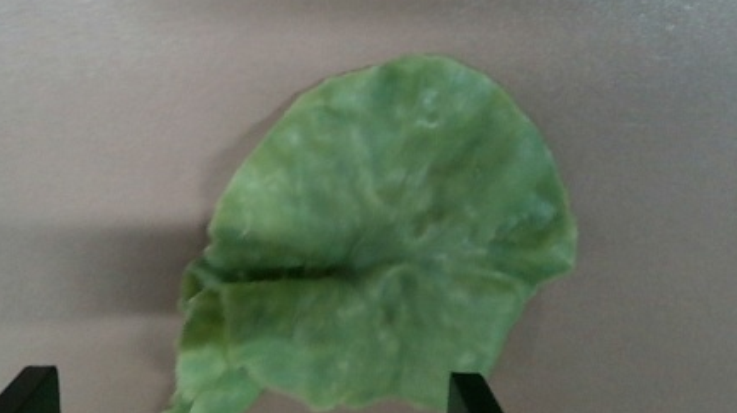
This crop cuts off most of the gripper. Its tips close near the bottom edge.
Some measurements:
Q: My fingers vs the lettuce at [385, 269]: how far apart, left to right?
[1] right by 38 millimetres
[2] left by 38 millimetres
A: [1]
Q: How should the TCP move vertically in its camera image, up or down, to point straight at the lettuce at [385, 269]?
[1] up
[2] down
A: [1]
Q: If the gripper moves 30 millimetres in the direction it points, is it still short of the lettuce at [385, 269], or not?
[1] Yes
[2] No
A: [1]
